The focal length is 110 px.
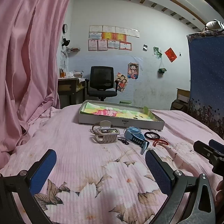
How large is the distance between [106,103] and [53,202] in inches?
21.29

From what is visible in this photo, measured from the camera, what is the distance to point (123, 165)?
16.9 centimetres

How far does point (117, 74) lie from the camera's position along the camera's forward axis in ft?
7.126

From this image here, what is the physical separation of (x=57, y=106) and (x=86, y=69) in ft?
4.314

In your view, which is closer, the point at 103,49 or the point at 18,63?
the point at 18,63

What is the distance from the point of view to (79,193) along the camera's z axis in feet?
0.344

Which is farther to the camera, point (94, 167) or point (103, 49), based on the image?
point (103, 49)

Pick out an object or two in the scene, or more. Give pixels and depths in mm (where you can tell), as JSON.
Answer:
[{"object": "blue patterned cloth", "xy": [213, 77]}, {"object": "pink curtain", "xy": [8, 77]}, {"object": "black office chair", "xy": [101, 82], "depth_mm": 1973}, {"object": "black hair tie", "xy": [151, 135]}, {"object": "red cord bracelet", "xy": [160, 142]}, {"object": "blue watch", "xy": [135, 137], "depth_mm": 280}]

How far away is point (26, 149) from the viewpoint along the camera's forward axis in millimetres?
167

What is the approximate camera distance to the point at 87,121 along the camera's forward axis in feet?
1.161

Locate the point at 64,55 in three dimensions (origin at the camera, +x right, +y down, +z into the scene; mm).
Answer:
(-827, -1040, 1591)

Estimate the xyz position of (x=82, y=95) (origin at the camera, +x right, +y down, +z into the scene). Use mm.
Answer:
(-620, -357, 2162)

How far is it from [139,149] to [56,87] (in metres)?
1.001

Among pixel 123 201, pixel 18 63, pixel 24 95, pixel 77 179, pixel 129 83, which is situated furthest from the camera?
pixel 129 83

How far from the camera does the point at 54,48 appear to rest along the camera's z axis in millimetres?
785

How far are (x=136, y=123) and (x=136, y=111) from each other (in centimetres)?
25.2

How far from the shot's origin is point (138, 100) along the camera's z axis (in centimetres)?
241.1

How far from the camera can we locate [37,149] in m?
0.175
